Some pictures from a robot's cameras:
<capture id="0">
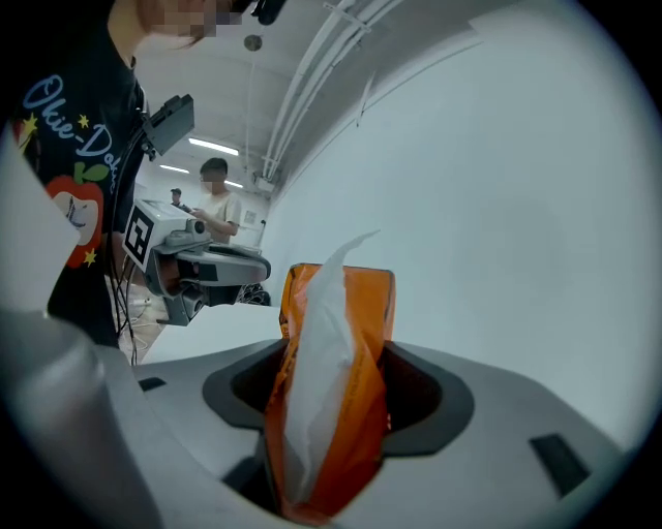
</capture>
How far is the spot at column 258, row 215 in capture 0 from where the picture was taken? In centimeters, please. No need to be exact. 597 centimetres
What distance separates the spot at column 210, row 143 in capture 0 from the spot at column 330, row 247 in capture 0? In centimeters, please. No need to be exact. 521 centimetres
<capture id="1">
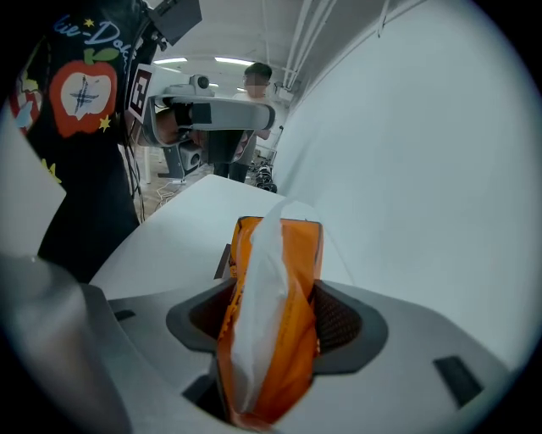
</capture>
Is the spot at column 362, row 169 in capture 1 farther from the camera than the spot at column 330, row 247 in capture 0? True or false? False
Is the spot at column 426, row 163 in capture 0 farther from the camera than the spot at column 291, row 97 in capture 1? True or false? False
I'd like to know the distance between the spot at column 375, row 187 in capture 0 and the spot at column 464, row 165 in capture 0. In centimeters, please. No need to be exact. 39 centimetres
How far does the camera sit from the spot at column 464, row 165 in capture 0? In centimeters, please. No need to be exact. 31 centimetres
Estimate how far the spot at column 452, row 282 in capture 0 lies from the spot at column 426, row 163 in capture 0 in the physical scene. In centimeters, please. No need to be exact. 40 centimetres
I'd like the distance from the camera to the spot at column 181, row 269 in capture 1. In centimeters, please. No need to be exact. 21 centimetres
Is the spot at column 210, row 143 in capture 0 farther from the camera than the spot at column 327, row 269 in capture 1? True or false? True
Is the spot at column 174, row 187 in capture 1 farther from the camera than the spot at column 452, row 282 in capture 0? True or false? True
